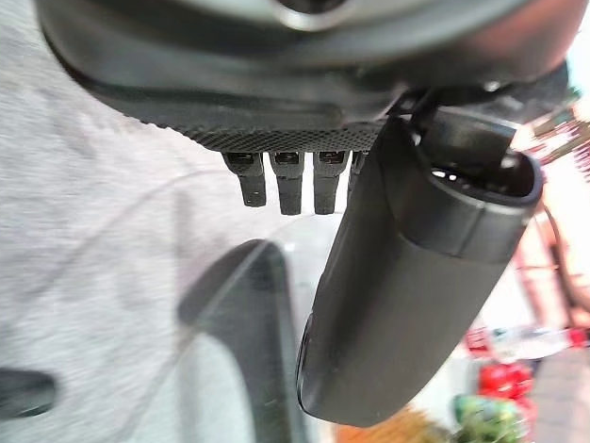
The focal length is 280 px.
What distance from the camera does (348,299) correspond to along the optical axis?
6.2 cm

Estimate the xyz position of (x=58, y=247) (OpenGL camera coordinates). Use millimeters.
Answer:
(-402, -45, -509)

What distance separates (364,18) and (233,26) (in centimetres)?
1.8

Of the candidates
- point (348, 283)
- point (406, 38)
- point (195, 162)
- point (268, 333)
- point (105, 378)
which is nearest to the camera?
point (406, 38)

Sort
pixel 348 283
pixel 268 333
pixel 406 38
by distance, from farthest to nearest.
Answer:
1. pixel 268 333
2. pixel 348 283
3. pixel 406 38

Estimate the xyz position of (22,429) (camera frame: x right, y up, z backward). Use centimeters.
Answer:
(-40.6, -30.9, -42.2)

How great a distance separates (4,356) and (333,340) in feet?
1.969

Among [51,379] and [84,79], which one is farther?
[51,379]

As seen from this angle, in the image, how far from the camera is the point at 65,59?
5.0cm

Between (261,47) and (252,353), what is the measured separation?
33.9 centimetres

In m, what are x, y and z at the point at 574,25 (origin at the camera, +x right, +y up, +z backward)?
(0.041, 0.028, -0.040)

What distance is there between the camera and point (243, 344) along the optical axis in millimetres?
327

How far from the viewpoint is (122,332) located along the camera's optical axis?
1.725 ft

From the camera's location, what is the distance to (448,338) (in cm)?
5.8

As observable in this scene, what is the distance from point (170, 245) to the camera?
613mm

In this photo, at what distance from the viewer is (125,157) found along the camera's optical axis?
610mm

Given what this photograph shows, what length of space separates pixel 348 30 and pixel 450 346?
63mm

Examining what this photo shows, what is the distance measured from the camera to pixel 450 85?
47 mm

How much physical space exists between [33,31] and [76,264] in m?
0.457

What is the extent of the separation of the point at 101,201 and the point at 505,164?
652 millimetres

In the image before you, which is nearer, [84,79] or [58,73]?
[84,79]

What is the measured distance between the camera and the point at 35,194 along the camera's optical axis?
20.04 inches
